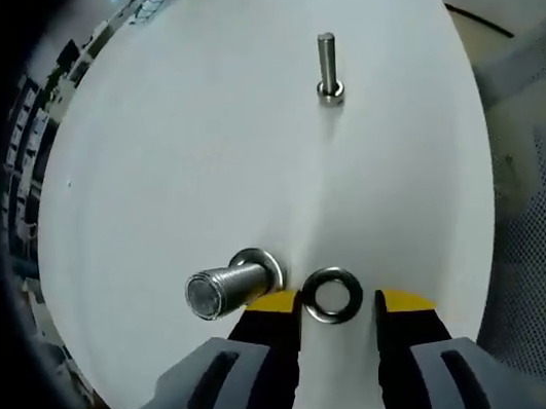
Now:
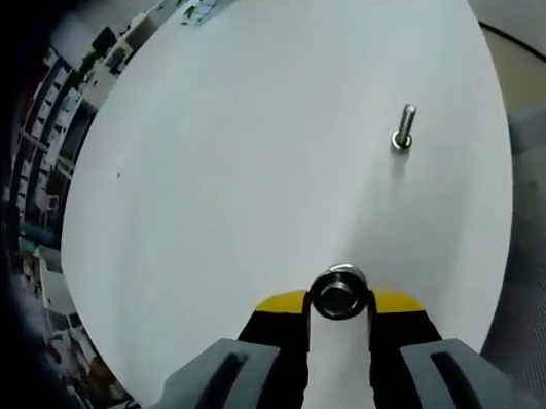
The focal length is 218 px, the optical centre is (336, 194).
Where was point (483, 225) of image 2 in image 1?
[455, 189]
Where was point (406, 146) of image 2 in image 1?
[337, 96]
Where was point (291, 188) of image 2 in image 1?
[206, 164]
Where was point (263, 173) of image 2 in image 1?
[181, 152]
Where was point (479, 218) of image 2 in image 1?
[449, 180]
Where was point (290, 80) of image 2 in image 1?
[218, 54]
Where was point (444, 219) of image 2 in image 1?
[398, 183]
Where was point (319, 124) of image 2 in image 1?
[240, 90]
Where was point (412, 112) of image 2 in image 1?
[330, 39]
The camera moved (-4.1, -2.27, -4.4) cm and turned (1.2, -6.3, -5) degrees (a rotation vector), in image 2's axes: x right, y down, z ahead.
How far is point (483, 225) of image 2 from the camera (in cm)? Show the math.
Match in image 1: (455, 189)
Lens distortion: too large to triangulate
Estimated depth: about 17.4 cm
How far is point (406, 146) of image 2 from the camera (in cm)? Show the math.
Match in image 1: (337, 96)
Lens distortion: too large to triangulate
Estimated depth: about 19.0 cm
